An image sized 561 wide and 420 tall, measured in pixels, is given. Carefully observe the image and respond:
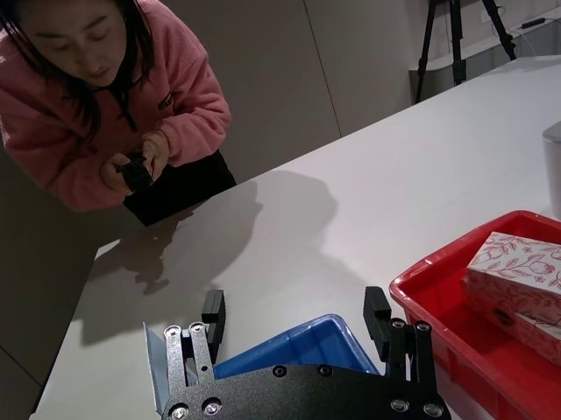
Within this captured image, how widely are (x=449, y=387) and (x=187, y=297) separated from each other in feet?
1.30

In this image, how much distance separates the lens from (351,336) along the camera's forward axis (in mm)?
319

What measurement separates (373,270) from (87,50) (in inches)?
22.84

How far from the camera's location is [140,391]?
434 millimetres

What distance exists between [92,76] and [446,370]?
694mm

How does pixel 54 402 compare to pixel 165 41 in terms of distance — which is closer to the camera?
pixel 54 402

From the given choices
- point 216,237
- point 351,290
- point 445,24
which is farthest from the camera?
point 445,24

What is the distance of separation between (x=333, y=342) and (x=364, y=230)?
255 mm

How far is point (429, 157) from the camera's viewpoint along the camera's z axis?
0.67 metres

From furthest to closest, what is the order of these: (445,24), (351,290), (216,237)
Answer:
(445,24), (216,237), (351,290)

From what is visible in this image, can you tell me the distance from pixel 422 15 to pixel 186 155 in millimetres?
2007

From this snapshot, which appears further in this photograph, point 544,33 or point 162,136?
point 544,33

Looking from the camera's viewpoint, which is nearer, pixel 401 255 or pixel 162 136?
pixel 401 255

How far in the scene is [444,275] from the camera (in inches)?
13.95

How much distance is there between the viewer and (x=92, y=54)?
0.58 m

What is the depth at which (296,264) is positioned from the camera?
0.53 meters

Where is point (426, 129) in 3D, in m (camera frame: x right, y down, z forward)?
(0.327, -0.188, 0.767)

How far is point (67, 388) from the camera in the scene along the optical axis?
48.0 centimetres

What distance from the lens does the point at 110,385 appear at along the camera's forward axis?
457 mm

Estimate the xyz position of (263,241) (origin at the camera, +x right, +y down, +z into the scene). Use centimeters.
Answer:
(-3.0, 5.0, 61.6)

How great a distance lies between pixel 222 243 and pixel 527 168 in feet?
1.75

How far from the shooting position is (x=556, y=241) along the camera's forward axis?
325mm

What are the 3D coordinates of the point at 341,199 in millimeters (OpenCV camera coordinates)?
(114, -26, 643)
